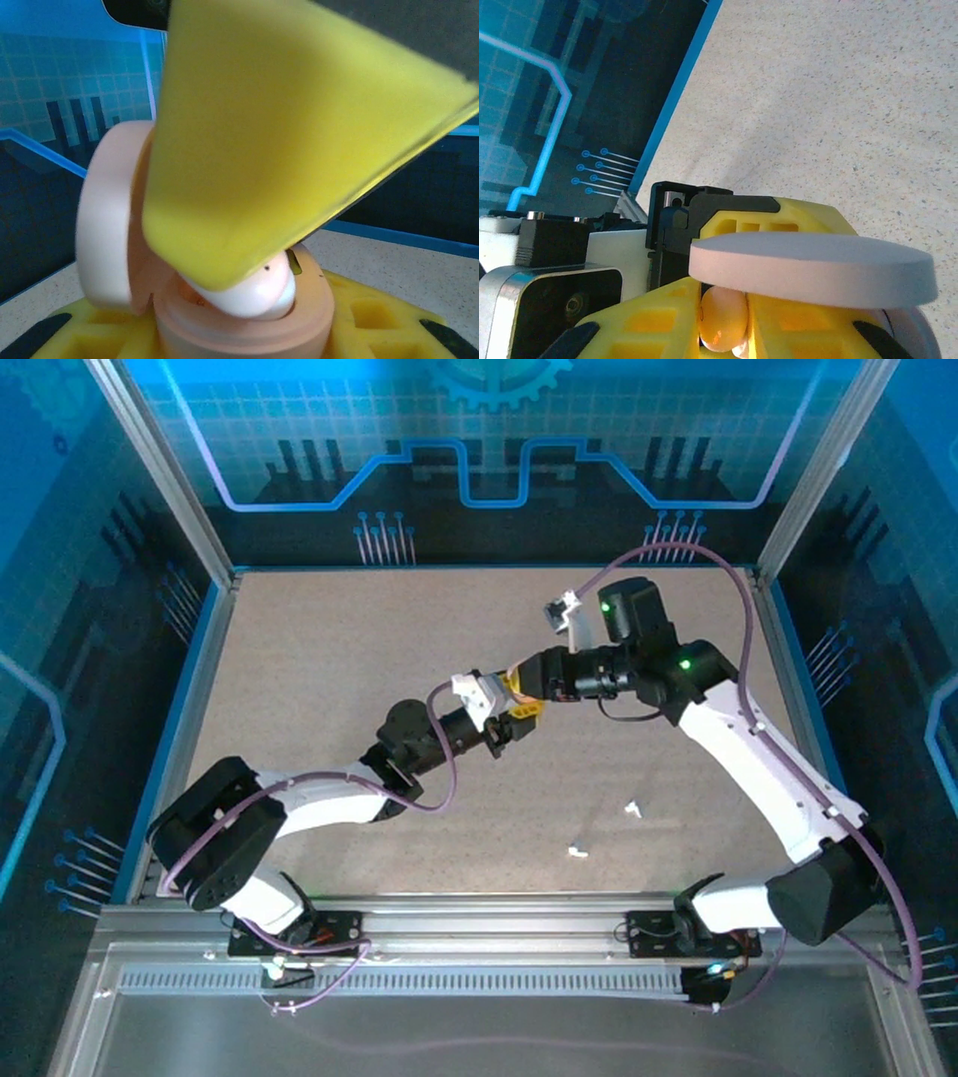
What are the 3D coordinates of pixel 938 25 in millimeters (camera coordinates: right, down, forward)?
(247, -177, 328)

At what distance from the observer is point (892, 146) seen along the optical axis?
0.34 metres

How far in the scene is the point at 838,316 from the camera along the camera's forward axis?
6.5 cm

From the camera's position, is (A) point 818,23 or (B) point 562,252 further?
(A) point 818,23

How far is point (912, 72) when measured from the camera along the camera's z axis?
0.34m

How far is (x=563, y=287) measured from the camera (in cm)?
9.4

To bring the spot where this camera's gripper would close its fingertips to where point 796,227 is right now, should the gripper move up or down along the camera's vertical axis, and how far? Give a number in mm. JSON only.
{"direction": "up", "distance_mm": 19}

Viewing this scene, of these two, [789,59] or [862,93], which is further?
[789,59]

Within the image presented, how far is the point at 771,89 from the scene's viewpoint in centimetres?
48.9

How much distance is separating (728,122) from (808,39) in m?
0.19

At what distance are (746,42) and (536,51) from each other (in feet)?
1.34

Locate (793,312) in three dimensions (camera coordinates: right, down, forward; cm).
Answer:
(1.8, 3.1, 7.0)

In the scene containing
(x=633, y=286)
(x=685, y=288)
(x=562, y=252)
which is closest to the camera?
(x=685, y=288)

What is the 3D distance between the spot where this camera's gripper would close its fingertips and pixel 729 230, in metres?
0.03

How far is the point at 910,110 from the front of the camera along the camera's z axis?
330mm

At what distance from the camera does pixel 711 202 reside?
0.12 meters

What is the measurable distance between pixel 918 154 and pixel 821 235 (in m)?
0.30

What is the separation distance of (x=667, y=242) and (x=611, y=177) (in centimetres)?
68.3

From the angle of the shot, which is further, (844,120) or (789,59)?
(789,59)

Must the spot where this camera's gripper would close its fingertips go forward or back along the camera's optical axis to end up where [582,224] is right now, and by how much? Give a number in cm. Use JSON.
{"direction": "forward", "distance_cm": 2.0}

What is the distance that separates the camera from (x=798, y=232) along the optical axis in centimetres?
8.4

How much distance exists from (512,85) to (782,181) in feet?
1.80

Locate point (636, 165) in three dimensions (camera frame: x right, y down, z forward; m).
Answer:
(-0.222, -0.045, 0.789)

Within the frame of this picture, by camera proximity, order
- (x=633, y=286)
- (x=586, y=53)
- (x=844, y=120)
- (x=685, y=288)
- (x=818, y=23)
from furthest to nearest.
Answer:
(x=586, y=53) > (x=818, y=23) > (x=844, y=120) > (x=633, y=286) > (x=685, y=288)

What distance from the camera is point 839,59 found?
40.9 cm

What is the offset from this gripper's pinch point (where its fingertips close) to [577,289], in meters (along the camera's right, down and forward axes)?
(-0.049, 0.001, 0.005)

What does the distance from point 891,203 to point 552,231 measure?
0.33 metres
